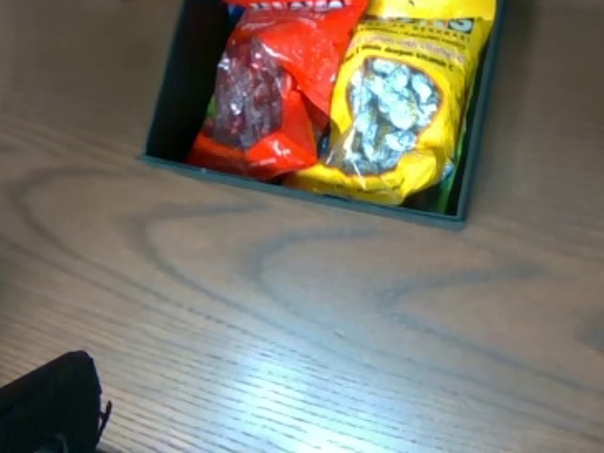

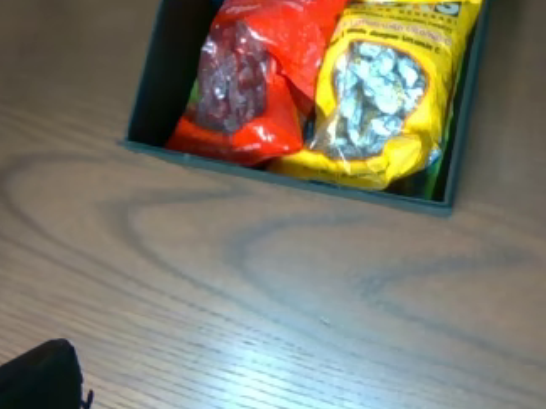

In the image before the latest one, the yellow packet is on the right.
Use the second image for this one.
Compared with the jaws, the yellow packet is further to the right in the image.
